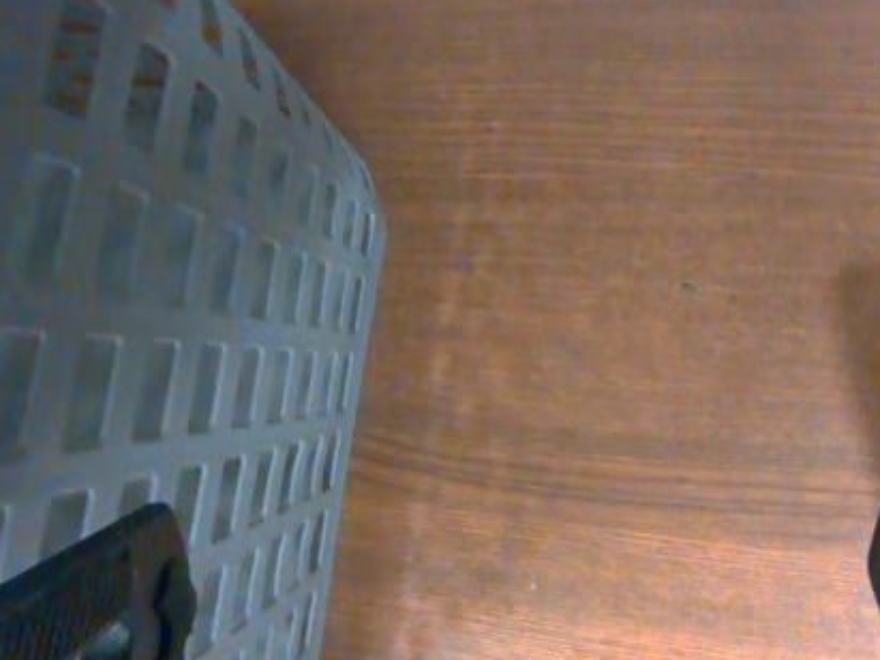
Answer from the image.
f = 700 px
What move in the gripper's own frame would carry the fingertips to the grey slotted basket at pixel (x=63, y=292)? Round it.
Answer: left by 0.10 m, then up by 0.01 m, then forward by 0.06 m
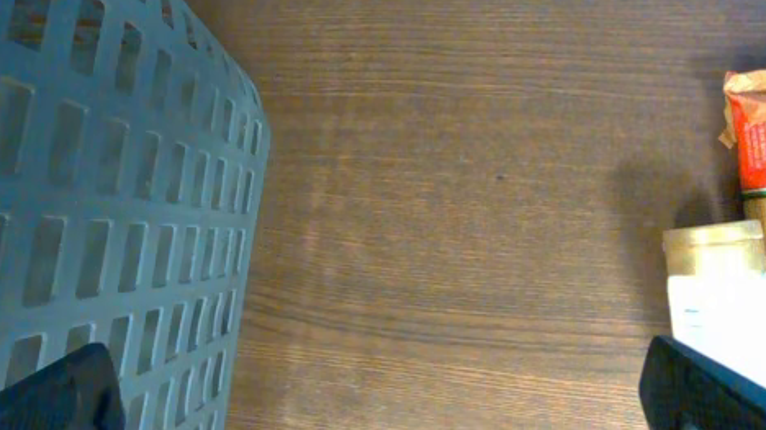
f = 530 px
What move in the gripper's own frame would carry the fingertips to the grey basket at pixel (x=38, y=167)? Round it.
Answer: left by 0.10 m, then up by 0.01 m, then forward by 0.07 m
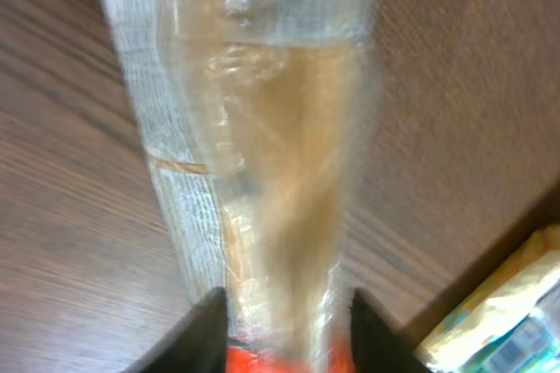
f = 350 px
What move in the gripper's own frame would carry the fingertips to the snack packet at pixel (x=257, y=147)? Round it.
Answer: left by 0.01 m, then up by 0.02 m, then forward by 0.06 m
